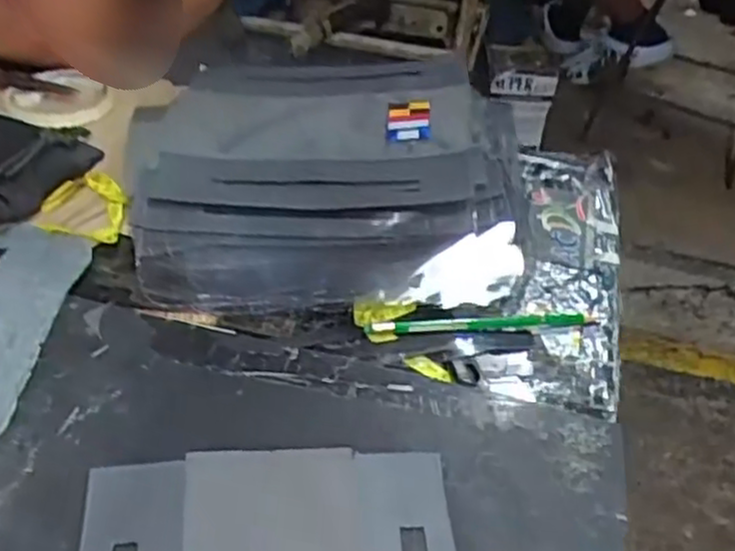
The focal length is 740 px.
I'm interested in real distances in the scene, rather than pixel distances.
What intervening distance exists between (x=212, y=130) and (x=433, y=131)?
0.170m

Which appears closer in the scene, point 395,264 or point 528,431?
point 528,431

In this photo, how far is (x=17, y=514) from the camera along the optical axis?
1.180 feet

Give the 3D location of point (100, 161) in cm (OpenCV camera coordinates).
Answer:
(-22.1, -9.5, 61.7)

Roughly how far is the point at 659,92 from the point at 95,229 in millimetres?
1832

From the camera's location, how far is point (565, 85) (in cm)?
186.4

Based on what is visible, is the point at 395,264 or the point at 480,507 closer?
the point at 480,507

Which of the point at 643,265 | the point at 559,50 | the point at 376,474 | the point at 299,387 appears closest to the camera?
the point at 376,474

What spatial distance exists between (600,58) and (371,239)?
1.604 meters

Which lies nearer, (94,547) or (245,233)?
(94,547)

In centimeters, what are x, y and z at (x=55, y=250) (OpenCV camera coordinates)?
(-21.1, -1.7, 50.4)

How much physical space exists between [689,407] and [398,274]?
136.3cm

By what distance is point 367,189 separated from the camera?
1.717 ft

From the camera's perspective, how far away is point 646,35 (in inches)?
74.41

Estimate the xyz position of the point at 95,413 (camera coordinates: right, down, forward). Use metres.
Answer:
(-0.149, 0.076, 0.407)

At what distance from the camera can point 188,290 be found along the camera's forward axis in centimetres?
50.8

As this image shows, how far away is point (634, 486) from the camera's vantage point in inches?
57.61

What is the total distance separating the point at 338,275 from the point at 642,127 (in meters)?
1.757

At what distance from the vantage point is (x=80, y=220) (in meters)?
0.546

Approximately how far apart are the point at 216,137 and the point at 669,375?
141.4cm

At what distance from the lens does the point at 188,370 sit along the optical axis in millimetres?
434

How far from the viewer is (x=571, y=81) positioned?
188.5cm

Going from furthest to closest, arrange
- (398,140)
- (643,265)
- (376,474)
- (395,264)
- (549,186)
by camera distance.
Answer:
(643,265), (549,186), (398,140), (395,264), (376,474)
